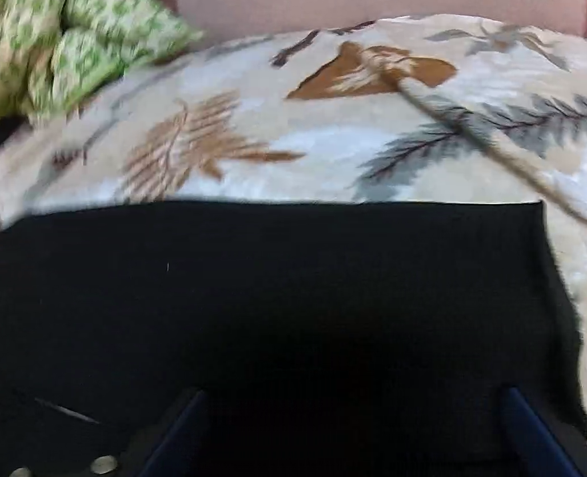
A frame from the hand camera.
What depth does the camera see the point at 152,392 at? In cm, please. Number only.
12.3
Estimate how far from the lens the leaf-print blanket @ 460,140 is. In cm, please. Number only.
18.9
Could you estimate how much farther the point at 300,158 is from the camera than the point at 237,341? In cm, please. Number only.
7.7
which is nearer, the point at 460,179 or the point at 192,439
point at 192,439
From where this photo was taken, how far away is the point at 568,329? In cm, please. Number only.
9.8
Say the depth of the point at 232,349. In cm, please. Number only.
12.6
